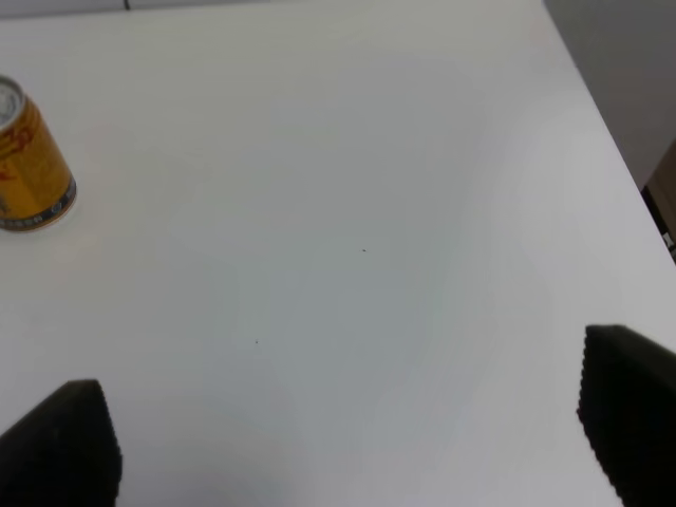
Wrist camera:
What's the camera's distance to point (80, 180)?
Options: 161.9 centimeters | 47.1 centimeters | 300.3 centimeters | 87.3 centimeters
47.1 centimeters
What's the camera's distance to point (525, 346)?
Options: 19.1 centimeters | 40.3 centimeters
40.3 centimeters
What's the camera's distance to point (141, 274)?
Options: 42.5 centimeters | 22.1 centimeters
42.5 centimeters
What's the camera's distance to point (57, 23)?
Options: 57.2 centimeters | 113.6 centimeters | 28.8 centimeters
57.2 centimeters
